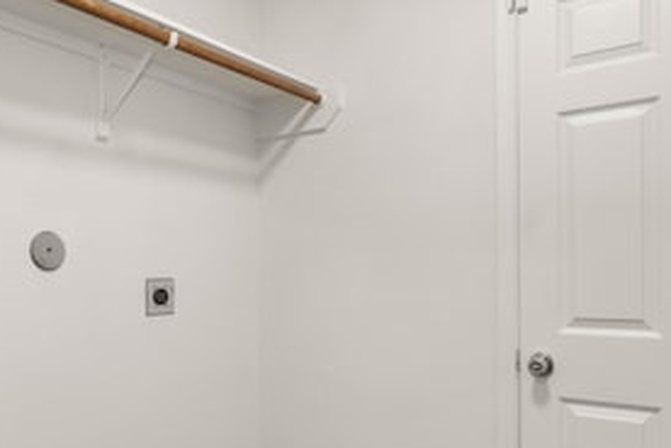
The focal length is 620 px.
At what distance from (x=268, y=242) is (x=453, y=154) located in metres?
0.75

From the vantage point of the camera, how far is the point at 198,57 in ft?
5.60

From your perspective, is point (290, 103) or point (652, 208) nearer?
point (652, 208)

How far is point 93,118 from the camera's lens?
5.63 ft

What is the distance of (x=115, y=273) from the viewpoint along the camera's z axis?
68.7 inches

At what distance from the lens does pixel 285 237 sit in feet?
7.30

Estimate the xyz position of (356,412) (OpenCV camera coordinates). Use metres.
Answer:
(0.06, 0.64, 2.01)

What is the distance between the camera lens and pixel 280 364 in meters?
2.20

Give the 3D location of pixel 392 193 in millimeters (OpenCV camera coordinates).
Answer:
(173, -82, 2010)

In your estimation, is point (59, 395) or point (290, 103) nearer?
point (59, 395)

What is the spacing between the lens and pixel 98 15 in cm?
145

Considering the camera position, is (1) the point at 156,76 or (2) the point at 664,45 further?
(1) the point at 156,76

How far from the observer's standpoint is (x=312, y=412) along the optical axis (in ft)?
6.89

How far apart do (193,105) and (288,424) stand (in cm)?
115

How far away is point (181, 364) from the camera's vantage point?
1.93m

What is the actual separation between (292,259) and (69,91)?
0.91 meters

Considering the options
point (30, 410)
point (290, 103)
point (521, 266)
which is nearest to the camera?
point (30, 410)

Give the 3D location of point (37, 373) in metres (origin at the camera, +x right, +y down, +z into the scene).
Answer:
(-0.78, 0.39, 1.51)

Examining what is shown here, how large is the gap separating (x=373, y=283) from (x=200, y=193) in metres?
0.65

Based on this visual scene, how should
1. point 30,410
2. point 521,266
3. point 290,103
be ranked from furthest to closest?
point 290,103
point 521,266
point 30,410

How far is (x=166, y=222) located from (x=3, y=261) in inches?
21.4

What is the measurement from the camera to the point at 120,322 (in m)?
1.75

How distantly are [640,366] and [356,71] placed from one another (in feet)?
4.06
